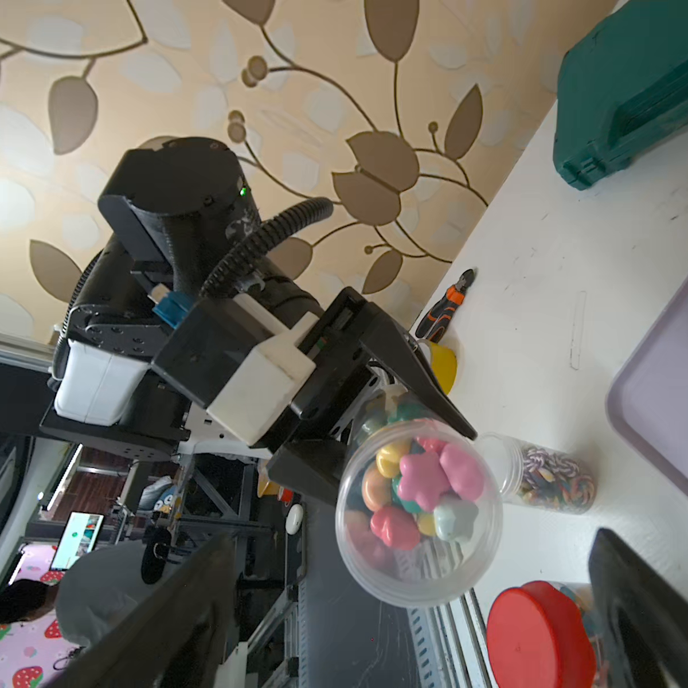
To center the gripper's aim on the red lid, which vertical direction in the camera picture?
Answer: Down
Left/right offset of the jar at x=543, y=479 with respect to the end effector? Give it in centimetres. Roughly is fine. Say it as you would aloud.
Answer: Right: twelve centimetres
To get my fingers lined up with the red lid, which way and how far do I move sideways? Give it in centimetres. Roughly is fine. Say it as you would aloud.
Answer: Right: nine centimetres
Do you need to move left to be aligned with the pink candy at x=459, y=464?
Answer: Nope
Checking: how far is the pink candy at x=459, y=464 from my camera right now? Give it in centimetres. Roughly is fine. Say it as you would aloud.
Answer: Fifteen centimetres
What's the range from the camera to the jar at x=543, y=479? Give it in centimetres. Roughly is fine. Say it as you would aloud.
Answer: Thirty-four centimetres
